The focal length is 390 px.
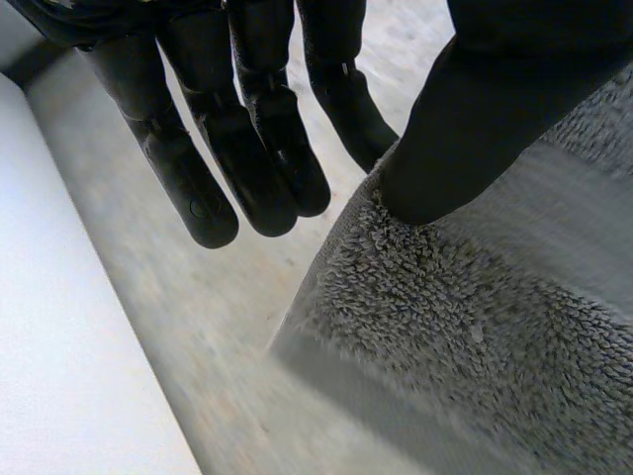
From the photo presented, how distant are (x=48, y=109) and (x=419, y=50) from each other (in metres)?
1.06

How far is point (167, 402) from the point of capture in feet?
2.14

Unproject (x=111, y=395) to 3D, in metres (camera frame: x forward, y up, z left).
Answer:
(0.574, -0.230, 0.307)

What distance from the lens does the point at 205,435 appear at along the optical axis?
0.60 m

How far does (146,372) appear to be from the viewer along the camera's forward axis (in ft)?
2.19

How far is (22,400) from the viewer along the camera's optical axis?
18.08 inches

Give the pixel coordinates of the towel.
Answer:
(474,326)

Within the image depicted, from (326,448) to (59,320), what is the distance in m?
0.45

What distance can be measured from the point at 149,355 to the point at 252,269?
0.808 feet

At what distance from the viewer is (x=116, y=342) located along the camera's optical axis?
66.9cm

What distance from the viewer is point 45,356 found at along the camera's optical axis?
53.0 centimetres

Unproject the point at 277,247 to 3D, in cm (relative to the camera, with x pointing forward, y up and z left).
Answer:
(68.4, -1.2, 7.0)

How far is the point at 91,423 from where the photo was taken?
51.1 centimetres

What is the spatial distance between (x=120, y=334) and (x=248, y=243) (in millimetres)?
282

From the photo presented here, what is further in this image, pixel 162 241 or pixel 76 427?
pixel 162 241

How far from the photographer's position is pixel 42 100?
45.83 inches

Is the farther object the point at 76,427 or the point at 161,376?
the point at 161,376

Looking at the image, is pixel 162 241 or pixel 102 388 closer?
pixel 102 388
